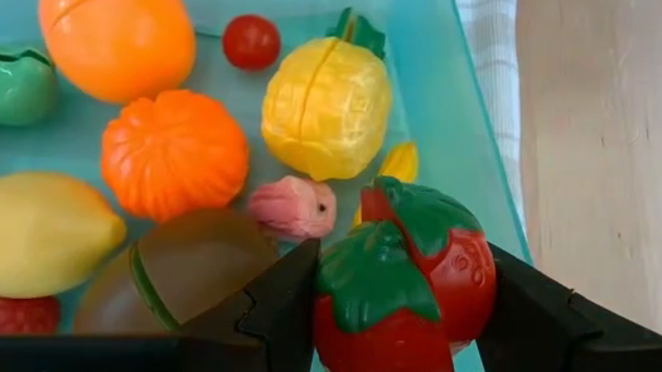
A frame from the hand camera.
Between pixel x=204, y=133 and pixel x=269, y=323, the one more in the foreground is pixel x=269, y=323.
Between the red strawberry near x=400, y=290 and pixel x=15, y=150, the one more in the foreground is the red strawberry near x=400, y=290.
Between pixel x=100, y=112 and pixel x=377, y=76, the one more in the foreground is pixel x=377, y=76.
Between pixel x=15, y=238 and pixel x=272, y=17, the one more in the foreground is pixel x=15, y=238.
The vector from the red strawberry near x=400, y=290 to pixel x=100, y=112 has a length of 7 in.
